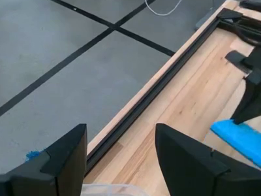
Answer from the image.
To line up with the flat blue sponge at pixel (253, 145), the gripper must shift right.
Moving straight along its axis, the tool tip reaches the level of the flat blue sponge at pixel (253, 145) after 7.8 inches.
